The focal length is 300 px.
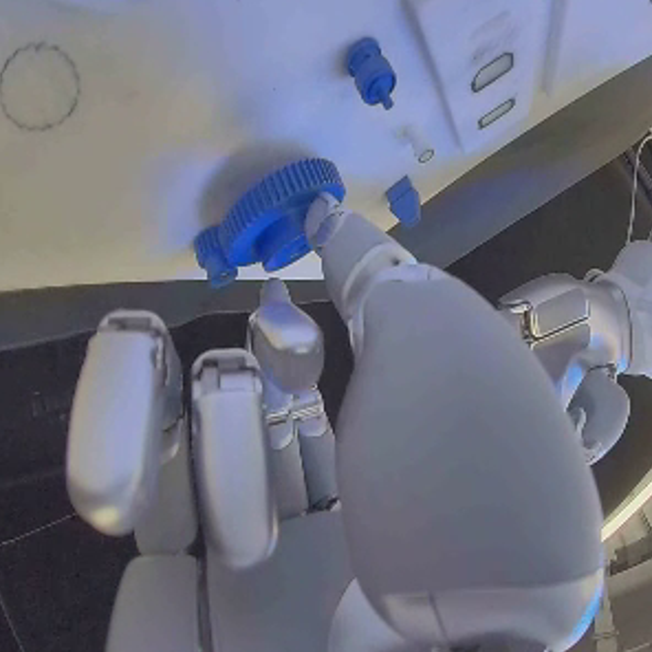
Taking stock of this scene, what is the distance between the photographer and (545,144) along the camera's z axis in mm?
225

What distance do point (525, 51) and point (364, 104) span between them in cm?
8.4

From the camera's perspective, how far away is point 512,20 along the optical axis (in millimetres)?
82

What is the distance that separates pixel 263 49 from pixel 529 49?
0.409 feet

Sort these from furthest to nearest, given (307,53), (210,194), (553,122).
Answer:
(553,122) > (210,194) > (307,53)

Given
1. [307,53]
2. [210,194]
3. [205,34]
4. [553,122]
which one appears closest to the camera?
[205,34]

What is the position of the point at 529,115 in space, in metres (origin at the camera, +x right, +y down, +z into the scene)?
(0.147, -0.127, 0.165)

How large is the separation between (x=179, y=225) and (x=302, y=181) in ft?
0.210

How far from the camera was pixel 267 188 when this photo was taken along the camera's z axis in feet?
0.394

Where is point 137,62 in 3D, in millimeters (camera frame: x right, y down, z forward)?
(-54, -58, 62)

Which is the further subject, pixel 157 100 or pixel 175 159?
pixel 175 159

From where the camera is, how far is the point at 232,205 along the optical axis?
0.466 ft

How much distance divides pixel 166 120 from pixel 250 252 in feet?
0.215

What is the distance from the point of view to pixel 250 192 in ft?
0.403

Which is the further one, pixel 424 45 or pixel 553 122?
pixel 553 122

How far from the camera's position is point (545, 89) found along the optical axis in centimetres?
13.5

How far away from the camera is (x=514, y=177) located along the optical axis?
0.924 ft

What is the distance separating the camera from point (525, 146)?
215 millimetres

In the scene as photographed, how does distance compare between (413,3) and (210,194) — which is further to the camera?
(210,194)

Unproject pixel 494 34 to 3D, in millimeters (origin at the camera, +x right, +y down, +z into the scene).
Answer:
(66, -98, 87)

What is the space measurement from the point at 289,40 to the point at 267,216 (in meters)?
0.059

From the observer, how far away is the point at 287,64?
87 millimetres
